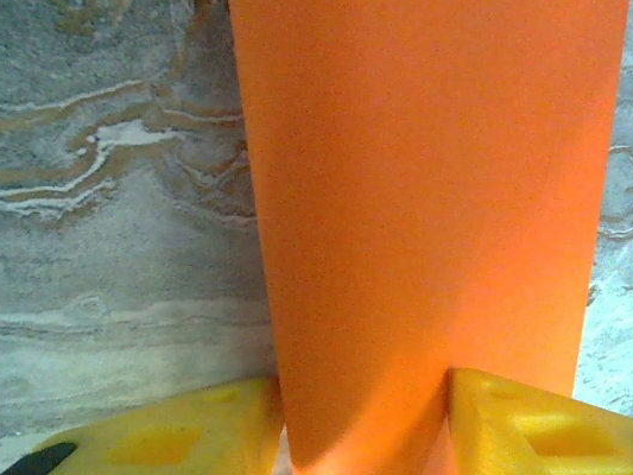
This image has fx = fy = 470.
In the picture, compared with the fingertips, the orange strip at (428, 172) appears higher.
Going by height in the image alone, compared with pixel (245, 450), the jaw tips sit higher.
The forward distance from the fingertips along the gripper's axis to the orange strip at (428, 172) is 0.9 centimetres.
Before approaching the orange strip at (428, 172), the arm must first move 1.2 centimetres to the right and 4.4 centimetres up.
